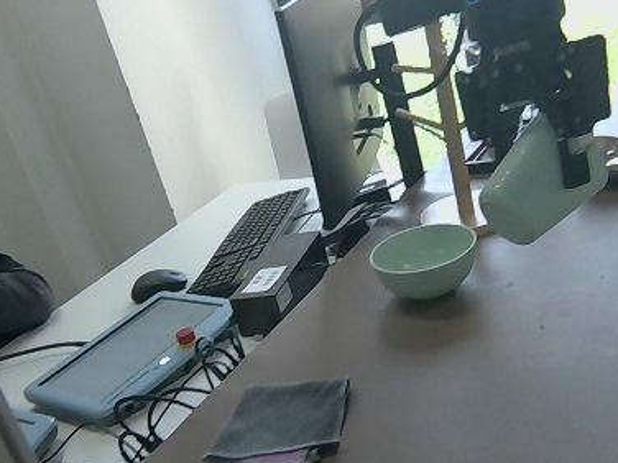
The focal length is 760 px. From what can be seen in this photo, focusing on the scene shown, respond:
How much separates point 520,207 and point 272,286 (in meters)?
0.697

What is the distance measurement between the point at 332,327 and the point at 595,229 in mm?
398

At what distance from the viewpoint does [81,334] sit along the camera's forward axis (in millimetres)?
1292

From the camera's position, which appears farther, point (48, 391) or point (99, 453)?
point (48, 391)

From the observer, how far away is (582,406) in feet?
2.256

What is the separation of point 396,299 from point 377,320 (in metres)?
0.058

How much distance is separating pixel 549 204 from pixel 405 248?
1.801 feet

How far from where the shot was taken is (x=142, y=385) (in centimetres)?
103.1

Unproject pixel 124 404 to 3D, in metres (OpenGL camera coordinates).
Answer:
(-0.240, -0.226, -0.999)

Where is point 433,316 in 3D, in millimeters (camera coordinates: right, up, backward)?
(154, -105, -937)

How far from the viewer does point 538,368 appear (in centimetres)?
76.5

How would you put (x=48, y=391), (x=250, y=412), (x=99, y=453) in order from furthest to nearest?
(x=48, y=391)
(x=99, y=453)
(x=250, y=412)

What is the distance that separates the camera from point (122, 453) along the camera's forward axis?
2.943 ft

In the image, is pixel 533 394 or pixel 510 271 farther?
pixel 510 271

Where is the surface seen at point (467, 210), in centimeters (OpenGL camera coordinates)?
(22.9, 3.0, -109.9)

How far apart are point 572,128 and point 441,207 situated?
754mm

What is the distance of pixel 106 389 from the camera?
1.036m

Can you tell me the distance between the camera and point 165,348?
1112mm

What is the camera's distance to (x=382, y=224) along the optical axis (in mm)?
1247

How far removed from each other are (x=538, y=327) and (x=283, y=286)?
1.457ft

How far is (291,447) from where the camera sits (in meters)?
0.749

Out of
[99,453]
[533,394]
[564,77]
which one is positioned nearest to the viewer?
[564,77]

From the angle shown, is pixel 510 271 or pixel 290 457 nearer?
pixel 290 457
